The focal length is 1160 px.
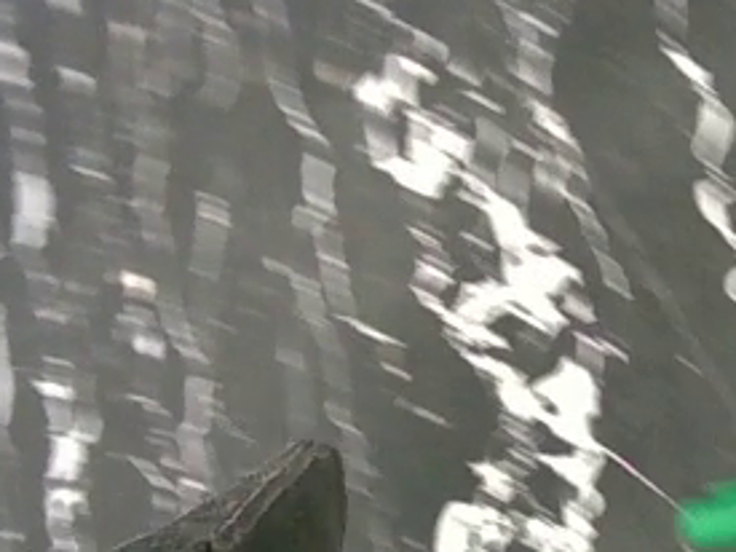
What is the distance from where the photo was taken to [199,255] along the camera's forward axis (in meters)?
0.410

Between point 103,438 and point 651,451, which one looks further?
point 103,438

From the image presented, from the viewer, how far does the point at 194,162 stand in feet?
1.357

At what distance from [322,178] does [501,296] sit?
0.256 feet

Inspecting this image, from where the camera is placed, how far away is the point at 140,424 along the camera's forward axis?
43.0 centimetres

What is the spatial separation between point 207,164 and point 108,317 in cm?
7.4

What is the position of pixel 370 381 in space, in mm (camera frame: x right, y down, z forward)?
(2, 32, 358)

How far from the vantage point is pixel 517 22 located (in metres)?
0.324

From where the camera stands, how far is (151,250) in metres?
0.427

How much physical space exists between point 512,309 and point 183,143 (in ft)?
0.484

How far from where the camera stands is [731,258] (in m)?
0.278

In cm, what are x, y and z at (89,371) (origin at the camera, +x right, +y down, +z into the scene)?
(-9.7, 3.5, 44.9)

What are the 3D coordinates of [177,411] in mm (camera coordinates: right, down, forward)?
(-62, 47, 417)

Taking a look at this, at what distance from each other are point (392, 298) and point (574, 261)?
2.55 inches

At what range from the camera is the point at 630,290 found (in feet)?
0.976

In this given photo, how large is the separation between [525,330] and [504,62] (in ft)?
0.246

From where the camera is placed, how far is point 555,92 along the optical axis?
315 mm

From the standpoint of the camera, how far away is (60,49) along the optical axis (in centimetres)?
46.4

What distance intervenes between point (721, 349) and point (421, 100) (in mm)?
120
